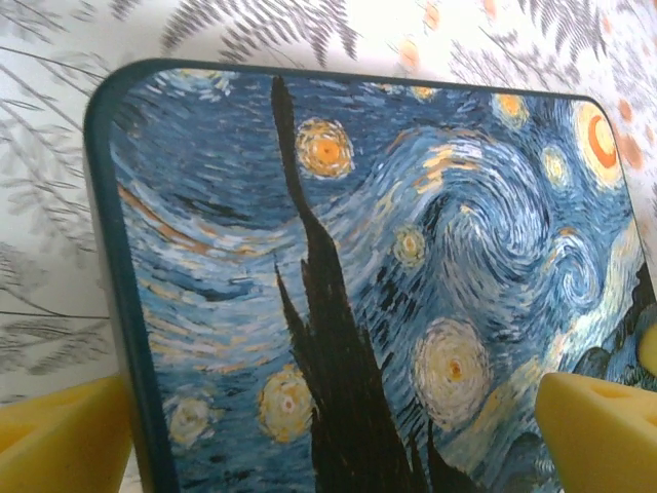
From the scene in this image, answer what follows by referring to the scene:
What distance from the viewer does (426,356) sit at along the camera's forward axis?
0.09 meters

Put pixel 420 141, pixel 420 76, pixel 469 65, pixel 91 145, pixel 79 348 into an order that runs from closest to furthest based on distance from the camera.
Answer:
pixel 91 145, pixel 420 141, pixel 79 348, pixel 420 76, pixel 469 65

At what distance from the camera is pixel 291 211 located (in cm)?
7.6

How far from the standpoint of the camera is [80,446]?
0.241ft

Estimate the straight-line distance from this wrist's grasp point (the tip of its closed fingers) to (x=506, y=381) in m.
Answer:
0.04

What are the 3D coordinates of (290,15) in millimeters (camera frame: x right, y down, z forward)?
(-18, -101, 173)

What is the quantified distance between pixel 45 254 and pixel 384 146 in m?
0.10

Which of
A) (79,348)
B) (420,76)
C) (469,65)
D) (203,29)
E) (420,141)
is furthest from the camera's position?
(469,65)

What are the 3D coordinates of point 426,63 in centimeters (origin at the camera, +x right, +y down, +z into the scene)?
(5.1, -10.0, 21.6)

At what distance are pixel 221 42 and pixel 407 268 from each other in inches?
4.85

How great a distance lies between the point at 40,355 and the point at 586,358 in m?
0.15

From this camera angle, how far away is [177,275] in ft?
0.21

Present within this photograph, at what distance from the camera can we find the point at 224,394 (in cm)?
6.6

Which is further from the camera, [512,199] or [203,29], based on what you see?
[203,29]

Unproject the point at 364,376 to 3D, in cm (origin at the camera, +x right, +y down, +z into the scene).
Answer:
(0.6, 2.5, 7.7)

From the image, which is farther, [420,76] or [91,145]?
[420,76]

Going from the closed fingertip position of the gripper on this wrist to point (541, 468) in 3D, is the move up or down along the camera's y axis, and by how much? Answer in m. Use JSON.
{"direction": "down", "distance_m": 0.021}

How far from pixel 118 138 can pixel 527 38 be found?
0.30 meters

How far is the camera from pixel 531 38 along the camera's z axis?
0.28 m

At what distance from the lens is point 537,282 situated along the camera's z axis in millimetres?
108

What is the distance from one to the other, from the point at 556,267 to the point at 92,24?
0.17m

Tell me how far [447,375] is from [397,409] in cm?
1.5

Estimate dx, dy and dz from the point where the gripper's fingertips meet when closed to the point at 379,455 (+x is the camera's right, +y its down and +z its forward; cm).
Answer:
(0.7, 0.6, -1.7)

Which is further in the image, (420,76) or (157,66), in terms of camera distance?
(420,76)

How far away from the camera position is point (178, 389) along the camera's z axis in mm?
63

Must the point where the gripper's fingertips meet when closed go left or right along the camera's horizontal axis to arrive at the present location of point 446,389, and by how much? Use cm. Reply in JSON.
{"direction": "right", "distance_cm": 2.3}

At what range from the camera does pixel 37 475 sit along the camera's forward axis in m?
0.06
